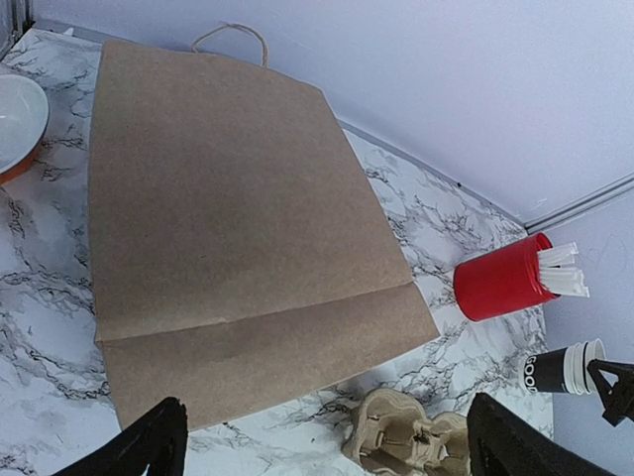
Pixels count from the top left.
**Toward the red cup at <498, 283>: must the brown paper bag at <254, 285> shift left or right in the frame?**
Right

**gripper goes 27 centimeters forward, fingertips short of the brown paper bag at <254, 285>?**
No

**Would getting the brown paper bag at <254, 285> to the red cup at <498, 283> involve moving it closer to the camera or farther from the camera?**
Farther

